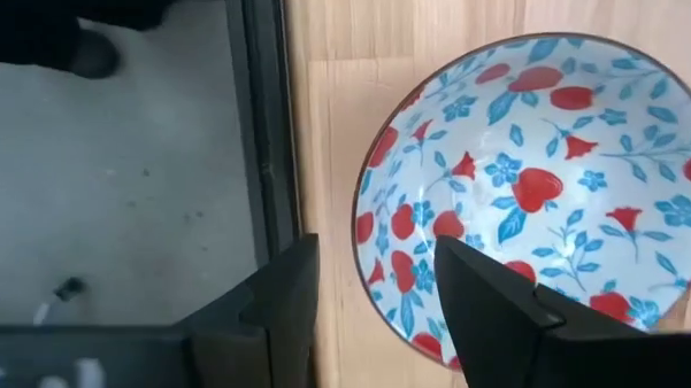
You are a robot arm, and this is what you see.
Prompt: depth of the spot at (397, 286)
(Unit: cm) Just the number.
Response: 14.0

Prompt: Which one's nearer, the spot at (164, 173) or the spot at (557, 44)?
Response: spot at (557, 44)

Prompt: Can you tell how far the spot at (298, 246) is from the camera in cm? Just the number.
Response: 9.4

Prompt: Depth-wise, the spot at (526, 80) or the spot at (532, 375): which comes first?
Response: spot at (532, 375)

